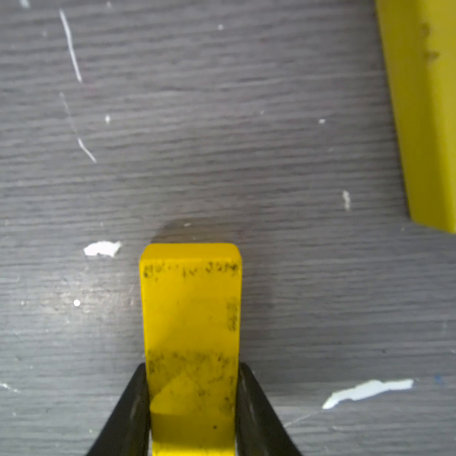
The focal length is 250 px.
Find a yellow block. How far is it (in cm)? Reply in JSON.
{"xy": [190, 274], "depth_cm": 7.1}
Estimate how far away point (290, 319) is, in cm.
8.9
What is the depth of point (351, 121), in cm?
7.3
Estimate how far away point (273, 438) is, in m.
0.061
